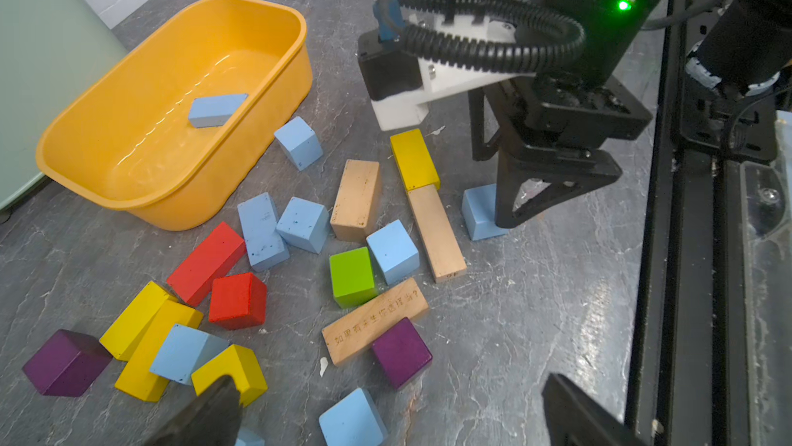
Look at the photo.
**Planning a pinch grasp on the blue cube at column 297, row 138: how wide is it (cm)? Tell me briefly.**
That'd be about 3.2 centimeters.

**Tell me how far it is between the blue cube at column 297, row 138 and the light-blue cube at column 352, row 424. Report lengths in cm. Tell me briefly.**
21.7 centimeters

